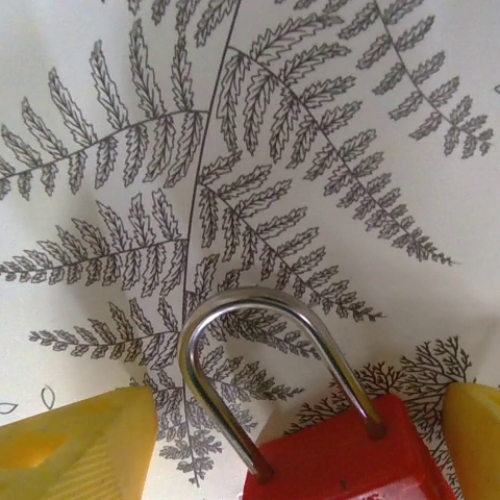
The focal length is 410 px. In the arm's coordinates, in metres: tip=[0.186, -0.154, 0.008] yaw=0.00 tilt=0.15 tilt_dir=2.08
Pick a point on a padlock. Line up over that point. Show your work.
Padlock: pixel (368, 453)
Where the gripper would land: (300, 404)
Gap right in the picture: about 0.014 m
Gap up in the picture: about -0.002 m
Picture right, in the arm's axes = (cos(yaw), sin(yaw)) = (cos(0.00), sin(0.00)) = (1.000, 0.000)
Picture up, in the arm's axes = (-sin(yaw), cos(yaw)) = (0.000, 1.000)
Move = gap right * picture right + gap up * picture up = 0.014 * (1.000, 0.000) + (-0.002) * (0.000, 1.000) = (0.014, -0.002) m
Target = tip + move = (0.186, -0.154) + (0.014, -0.002) = (0.200, -0.156) m
Distance to move = sqrt(0.014^2 + (-0.002)^2) = 0.014 m
Lined up already (within 0.02 m)? 0.014 < 0.02, so yes
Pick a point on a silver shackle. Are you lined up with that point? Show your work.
Silver shackle: pixel (235, 299)
Where the gripper would land: (300, 404)
Gap right in the picture: about -0.013 m
Gap up in the picture: about 0.029 m
Picture right, in the arm's axes = (cos(yaw), sin(yaw)) = (cos(0.00), sin(0.00)) = (1.000, 0.000)
Picture up, in the arm's axes = (-sin(yaw), cos(yaw)) = (0.000, 1.000)
Move = gap right * picture right + gap up * picture up = -0.013 * (1.000, 0.000) + 0.029 * (0.000, 1.000) = (-0.013, 0.029) m
Target = tip + move = (0.186, -0.154) + (-0.013, 0.029) = (0.173, -0.125) m
Distance to move = sqrt((-0.013)^2 + 0.029^2) = 0.032 m
Lined up (within 0.02 m)? 0.032 >= 0.02, so no
